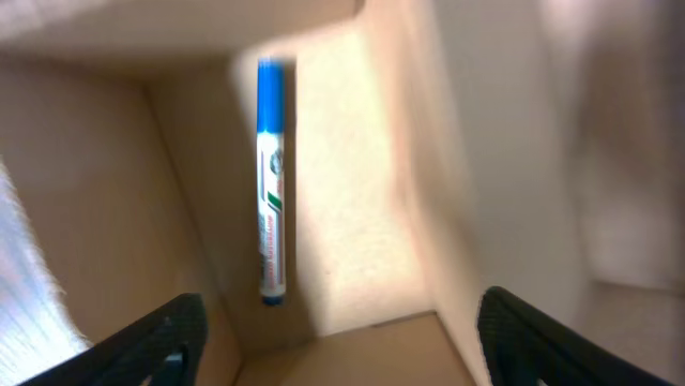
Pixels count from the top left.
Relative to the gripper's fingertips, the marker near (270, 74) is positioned 4 centimetres to the left, 5 centimetres up and 13 centimetres forward.
